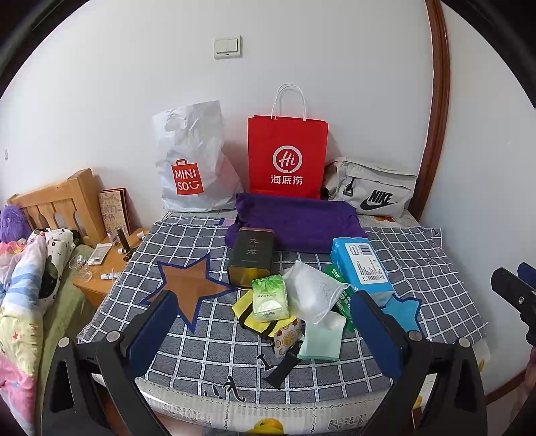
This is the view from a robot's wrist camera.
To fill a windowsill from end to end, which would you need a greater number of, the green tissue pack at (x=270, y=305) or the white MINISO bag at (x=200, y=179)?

the green tissue pack

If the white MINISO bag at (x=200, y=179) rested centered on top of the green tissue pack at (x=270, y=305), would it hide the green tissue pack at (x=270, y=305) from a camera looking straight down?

yes

